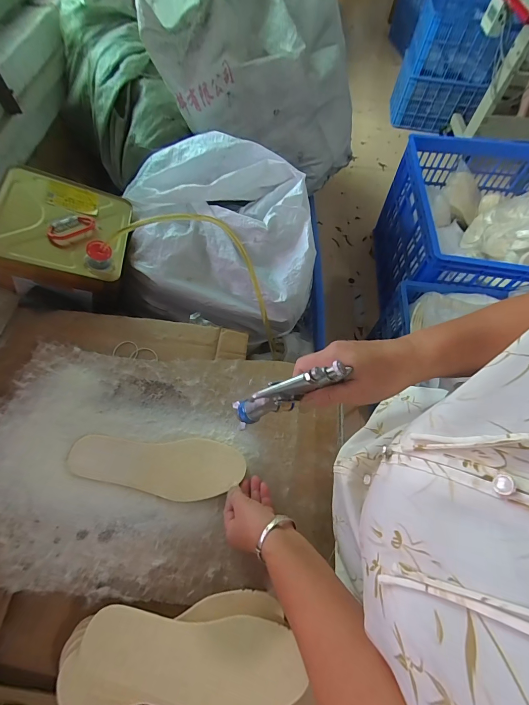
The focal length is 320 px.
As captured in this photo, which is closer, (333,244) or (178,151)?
(178,151)

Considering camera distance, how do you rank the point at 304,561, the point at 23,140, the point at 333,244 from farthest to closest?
the point at 333,244 → the point at 23,140 → the point at 304,561

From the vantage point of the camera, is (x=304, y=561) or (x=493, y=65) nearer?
(x=304, y=561)

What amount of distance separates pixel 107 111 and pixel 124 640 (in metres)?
1.158

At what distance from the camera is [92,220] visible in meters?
0.686

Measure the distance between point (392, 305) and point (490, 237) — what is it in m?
0.497

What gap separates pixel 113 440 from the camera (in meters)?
0.508

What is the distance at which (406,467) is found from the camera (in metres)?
0.243

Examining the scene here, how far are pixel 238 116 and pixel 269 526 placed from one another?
3.293 feet

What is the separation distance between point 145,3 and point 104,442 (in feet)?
3.085

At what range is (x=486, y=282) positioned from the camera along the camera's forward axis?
1.162 metres

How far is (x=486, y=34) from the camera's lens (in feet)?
5.655

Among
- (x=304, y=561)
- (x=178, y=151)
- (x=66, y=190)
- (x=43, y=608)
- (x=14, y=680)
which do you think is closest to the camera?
(x=304, y=561)

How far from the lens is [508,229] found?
123.9 centimetres

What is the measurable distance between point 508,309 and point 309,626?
0.373 m

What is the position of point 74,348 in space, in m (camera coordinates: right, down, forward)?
(-0.344, -0.008, 0.572)

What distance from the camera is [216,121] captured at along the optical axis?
87.3 cm

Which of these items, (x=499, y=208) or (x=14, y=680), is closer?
(x=14, y=680)

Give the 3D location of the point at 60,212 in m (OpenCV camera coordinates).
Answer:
(-0.428, -0.295, 0.664)

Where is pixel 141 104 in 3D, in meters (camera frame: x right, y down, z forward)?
(-0.336, -0.679, 0.867)

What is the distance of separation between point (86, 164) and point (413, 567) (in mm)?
1397

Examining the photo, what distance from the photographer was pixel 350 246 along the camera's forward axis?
5.665 feet

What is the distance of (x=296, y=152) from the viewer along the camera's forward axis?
99.1cm
